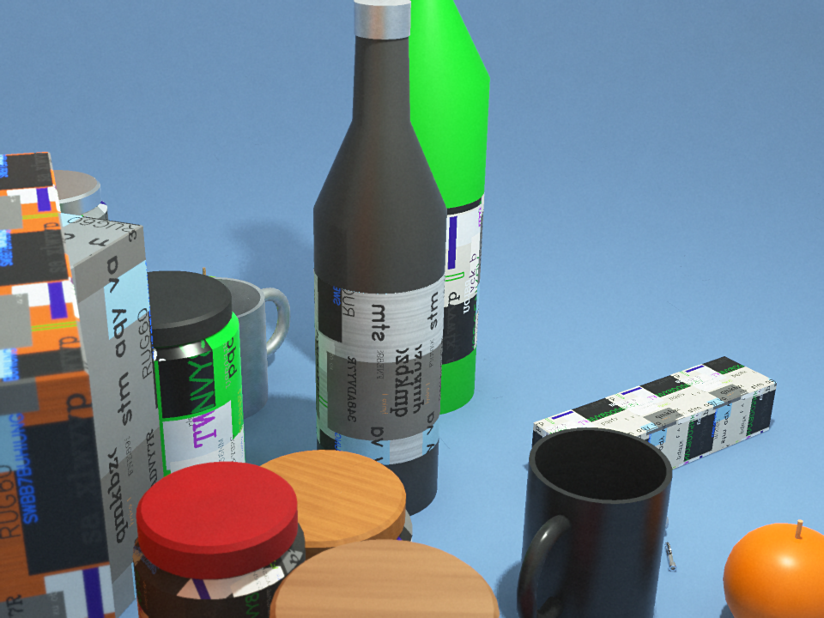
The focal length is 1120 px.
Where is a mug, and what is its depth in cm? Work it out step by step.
Location: (593, 533)
Endpoints: (524, 519), (665, 532)
Size in the image = √((665 - 524)² + (532 - 519)²) = 142 px
True size ≈ 7.1 cm
Depth = focal length · true size / size in the image = 1120 · 7.1 / 142 = 56.0 cm
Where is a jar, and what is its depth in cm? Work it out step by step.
Location: (215, 542)
Endpoints: (136, 539), (304, 539)
Size in the image = 304 - 136 = 168 px
True size ≈ 6.3 cm
Depth = focal length · true size / size in the image = 1120 · 6.3 / 168 = 42.0 cm
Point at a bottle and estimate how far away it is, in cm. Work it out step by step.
Location: (381, 271)
Endpoints: (314, 257), (445, 257)
Size in the image = 445 - 314 = 131 px
True size ≈ 7.3 cm
Depth = focal length · true size / size in the image = 1120 · 7.3 / 131 = 62.4 cm
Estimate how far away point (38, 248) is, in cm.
32.8
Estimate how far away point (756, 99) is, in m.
1.692
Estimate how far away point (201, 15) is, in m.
2.260
